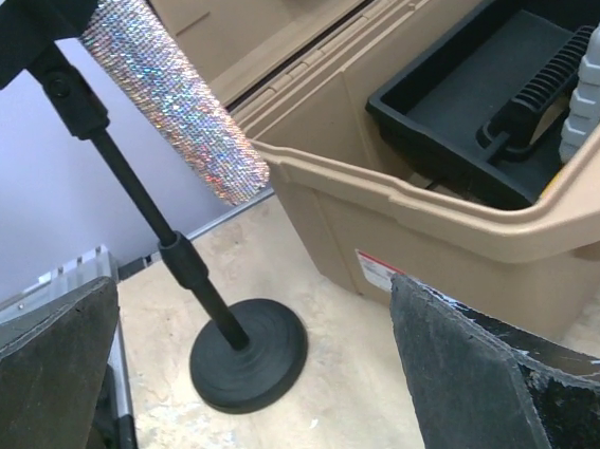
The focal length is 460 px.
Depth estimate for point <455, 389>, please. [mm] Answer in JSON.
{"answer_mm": 105}
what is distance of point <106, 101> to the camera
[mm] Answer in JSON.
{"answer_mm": 504}
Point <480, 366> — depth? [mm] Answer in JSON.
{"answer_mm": 93}
